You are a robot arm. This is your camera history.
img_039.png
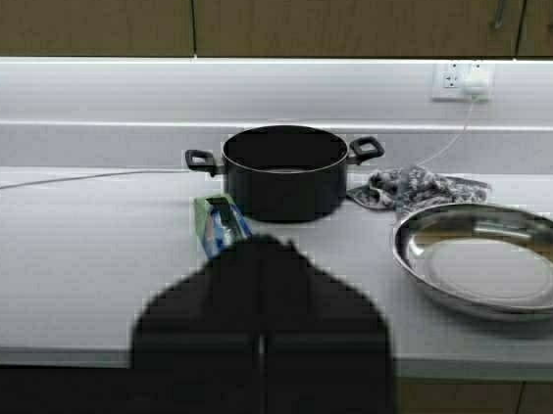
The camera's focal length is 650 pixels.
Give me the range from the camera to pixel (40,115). 1261 mm.
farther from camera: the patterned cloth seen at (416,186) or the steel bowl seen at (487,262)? The patterned cloth.
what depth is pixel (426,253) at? 996 mm.
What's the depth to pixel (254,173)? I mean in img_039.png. 1051 mm.
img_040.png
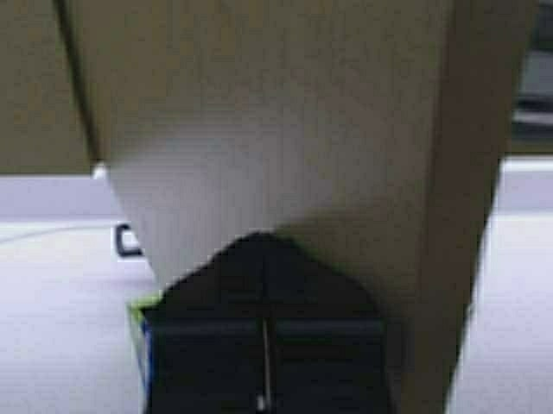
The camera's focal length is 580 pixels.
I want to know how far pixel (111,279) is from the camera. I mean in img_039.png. 937 mm.
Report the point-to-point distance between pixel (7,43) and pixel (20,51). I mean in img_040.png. 11 mm.
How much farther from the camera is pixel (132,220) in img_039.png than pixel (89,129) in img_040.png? 596 mm.
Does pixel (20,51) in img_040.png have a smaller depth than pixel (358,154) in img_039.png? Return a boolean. True
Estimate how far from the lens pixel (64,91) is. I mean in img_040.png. 468 mm.
